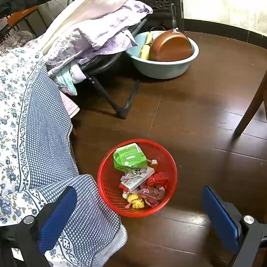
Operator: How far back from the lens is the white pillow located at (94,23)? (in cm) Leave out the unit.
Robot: 36.2
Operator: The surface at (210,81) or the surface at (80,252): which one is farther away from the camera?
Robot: surface at (210,81)
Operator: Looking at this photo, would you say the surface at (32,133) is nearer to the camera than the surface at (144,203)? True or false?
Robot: true
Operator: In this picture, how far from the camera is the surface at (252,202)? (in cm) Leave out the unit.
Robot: 40.3
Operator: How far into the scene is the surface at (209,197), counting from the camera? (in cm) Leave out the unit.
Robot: 9.2
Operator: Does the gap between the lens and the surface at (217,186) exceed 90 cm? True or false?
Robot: false
